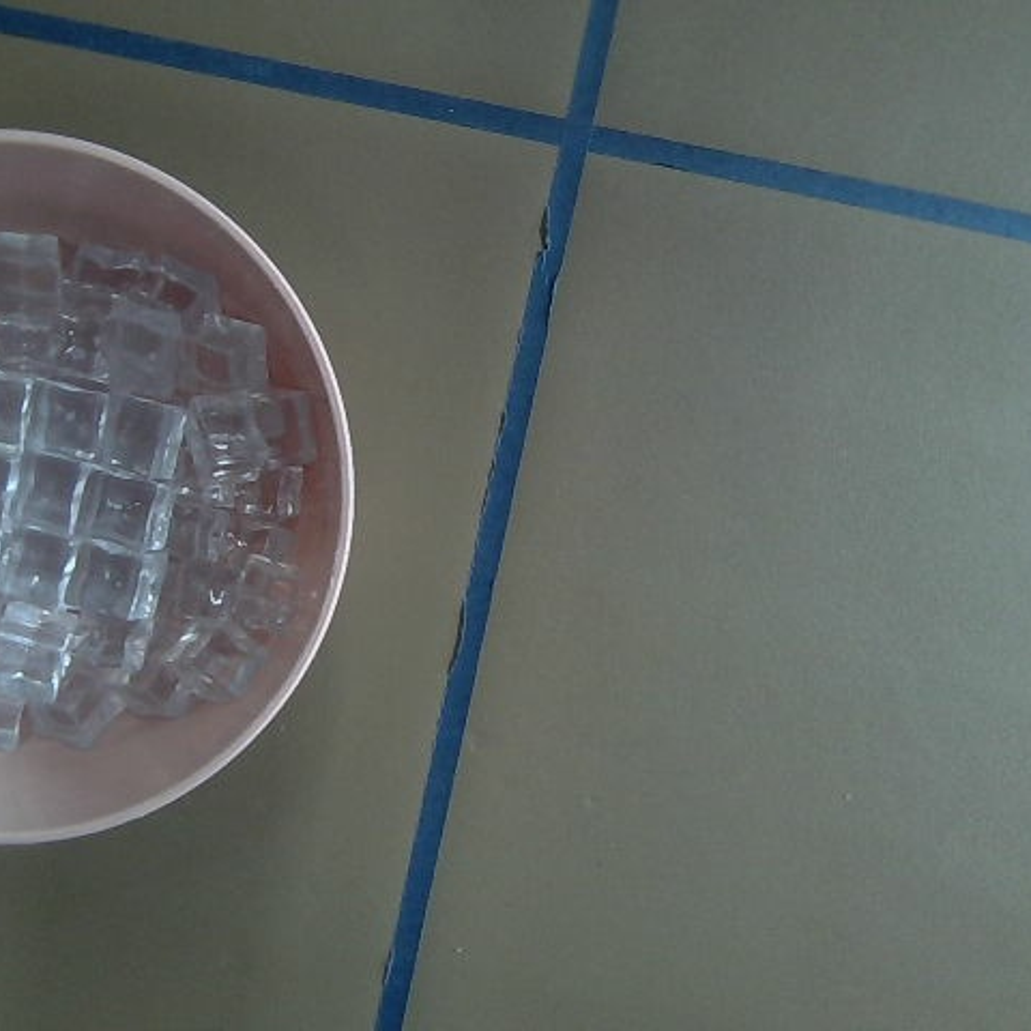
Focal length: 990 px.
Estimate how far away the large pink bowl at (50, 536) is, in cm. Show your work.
Real size ≈ 20.1 cm
Edges: (50, 136), (50, 838)
Apparent size = 838 - 136 = 702 px
Depth = focal length × real size / apparent size = 990 × 20.1 / 702 = 28.3 cm
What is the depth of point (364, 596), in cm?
37.5
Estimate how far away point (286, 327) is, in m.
0.301
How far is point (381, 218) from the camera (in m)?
0.371
